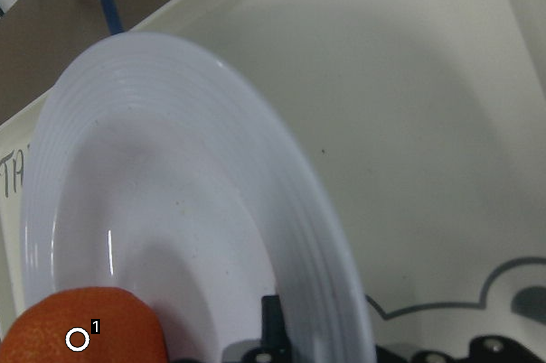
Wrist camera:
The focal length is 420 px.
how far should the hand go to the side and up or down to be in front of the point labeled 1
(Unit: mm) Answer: left by 82mm, then down by 6mm
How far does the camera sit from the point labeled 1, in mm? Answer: 159mm
